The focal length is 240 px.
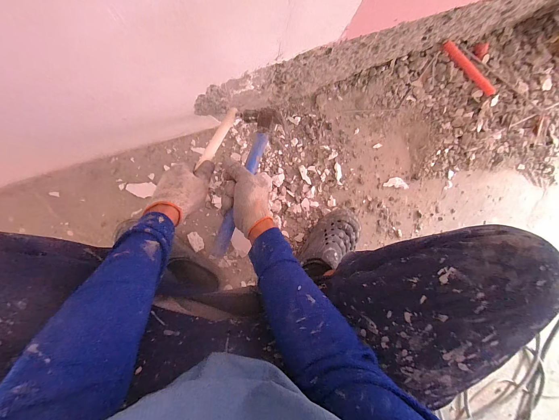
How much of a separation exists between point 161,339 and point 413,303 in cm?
34.6

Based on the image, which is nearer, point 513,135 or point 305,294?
point 305,294

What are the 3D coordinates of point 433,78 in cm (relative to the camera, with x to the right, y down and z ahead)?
(43.3, -36.8, 66.9)

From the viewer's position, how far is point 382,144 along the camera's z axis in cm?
68.6

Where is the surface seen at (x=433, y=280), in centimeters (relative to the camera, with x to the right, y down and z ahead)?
(19.7, 9.1, 30.4)

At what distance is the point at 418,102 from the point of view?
67.5 cm

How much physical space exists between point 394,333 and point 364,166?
18.92 inches

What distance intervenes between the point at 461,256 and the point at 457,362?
0.411ft

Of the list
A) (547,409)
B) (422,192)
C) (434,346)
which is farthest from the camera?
(547,409)

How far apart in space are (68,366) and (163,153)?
0.498m

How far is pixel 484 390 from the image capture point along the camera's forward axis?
0.775 metres

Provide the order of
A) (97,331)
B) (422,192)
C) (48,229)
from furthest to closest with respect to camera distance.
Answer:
(422,192) → (48,229) → (97,331)

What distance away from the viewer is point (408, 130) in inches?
27.28

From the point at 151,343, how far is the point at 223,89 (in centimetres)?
44.4

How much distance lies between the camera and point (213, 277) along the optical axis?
58.1cm

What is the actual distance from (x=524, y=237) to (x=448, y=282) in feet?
0.320

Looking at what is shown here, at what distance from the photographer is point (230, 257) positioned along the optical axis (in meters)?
0.654

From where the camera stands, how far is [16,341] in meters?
0.259

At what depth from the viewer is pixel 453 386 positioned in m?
0.289

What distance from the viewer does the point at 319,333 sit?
317 mm

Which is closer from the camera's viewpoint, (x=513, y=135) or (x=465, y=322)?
(x=465, y=322)

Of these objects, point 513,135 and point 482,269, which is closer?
point 482,269

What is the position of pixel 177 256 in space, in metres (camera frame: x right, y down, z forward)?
(-0.231, 0.105, 0.539)
